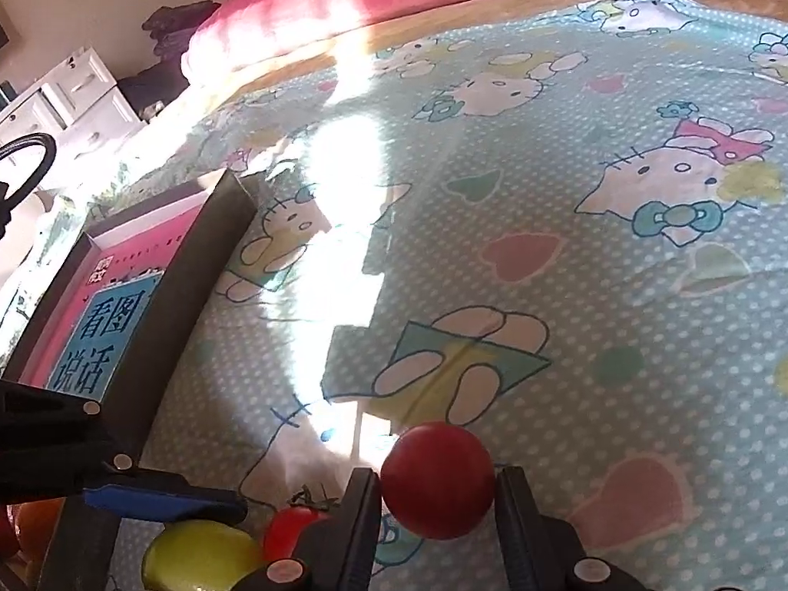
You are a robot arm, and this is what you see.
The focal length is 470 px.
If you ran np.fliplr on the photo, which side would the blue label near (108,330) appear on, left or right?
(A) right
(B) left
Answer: A
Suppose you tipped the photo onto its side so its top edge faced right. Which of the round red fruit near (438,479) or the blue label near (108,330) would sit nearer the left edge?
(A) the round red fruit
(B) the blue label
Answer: A
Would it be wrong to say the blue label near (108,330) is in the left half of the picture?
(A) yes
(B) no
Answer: B
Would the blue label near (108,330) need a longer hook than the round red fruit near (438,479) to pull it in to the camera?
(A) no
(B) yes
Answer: B
